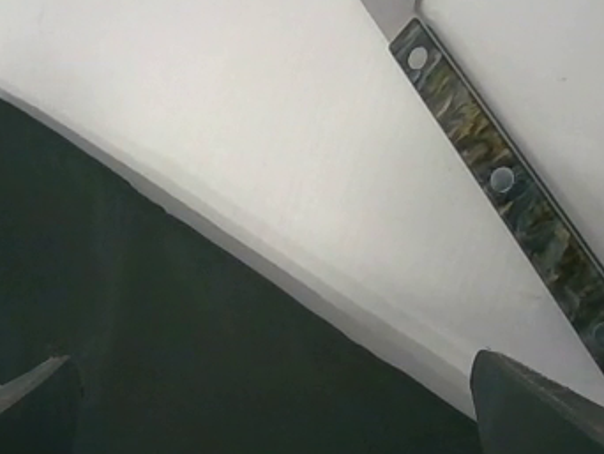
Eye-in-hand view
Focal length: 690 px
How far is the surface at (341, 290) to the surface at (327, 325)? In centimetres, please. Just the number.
1.2
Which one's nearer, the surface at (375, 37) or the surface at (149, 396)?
surface at (375, 37)
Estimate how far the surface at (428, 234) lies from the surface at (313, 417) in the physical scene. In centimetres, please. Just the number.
6.8
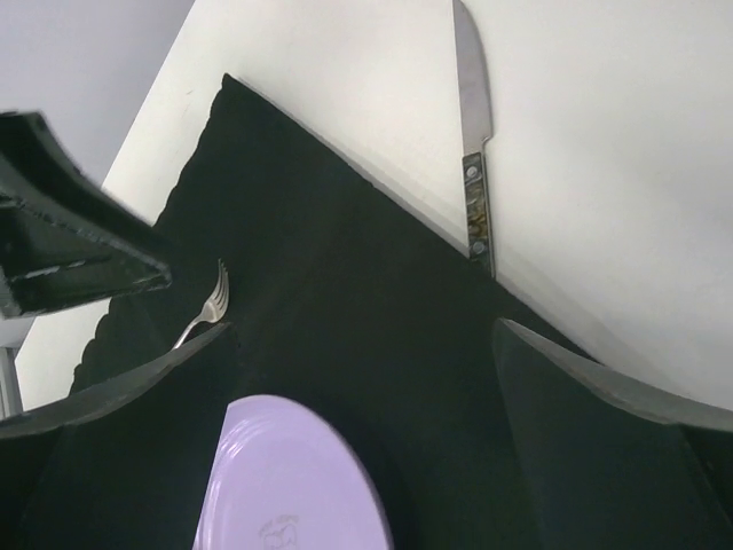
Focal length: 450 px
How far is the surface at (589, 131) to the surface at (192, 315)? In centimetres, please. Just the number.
34.1
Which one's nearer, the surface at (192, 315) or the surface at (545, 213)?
surface at (545, 213)
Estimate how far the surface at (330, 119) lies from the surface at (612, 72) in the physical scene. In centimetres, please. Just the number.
19.9
